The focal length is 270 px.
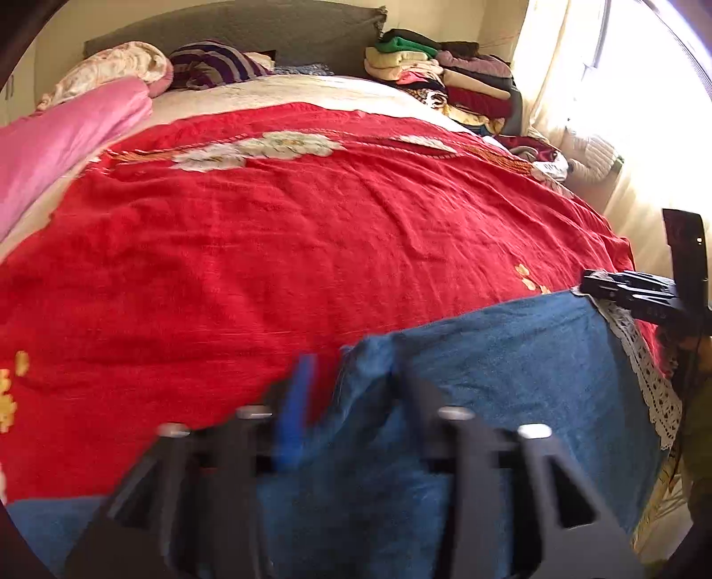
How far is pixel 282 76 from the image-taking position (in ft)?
3.441

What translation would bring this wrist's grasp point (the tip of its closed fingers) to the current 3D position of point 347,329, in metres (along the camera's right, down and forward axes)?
(-0.003, -0.017, 0.003)

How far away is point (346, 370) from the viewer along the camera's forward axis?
0.098 m

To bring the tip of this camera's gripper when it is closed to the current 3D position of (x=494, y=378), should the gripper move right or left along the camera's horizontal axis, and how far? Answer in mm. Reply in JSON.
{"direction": "right", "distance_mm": 70}

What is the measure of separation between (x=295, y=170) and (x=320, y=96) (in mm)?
643

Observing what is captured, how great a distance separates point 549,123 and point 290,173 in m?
1.839

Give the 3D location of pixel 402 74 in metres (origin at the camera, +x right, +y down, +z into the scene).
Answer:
(0.271, -1.226, 1.156)

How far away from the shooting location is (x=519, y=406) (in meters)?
0.109

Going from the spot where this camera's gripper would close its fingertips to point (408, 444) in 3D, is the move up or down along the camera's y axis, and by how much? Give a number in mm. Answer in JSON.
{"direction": "down", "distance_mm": 20}

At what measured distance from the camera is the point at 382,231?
0.624 feet

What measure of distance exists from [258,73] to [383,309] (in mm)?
1464

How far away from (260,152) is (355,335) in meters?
0.238

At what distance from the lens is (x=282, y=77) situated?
3.324 feet

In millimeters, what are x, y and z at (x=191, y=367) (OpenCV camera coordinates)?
(-73, 33, 104)

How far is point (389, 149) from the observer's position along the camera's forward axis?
306mm

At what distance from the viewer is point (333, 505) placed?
0.235ft

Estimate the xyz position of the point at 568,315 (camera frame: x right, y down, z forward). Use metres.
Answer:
(0.164, 0.017, 0.161)

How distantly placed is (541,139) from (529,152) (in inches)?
8.45

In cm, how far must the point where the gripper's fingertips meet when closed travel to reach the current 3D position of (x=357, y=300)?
3.5

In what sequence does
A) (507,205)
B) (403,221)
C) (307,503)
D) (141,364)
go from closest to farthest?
1. (307,503)
2. (141,364)
3. (403,221)
4. (507,205)

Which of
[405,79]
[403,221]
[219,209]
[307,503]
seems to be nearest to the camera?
[307,503]

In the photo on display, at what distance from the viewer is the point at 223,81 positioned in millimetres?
838

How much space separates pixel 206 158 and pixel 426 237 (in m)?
0.241

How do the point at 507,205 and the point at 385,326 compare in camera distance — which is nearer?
the point at 385,326

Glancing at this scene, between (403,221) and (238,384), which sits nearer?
(238,384)

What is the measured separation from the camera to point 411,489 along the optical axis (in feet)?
0.254
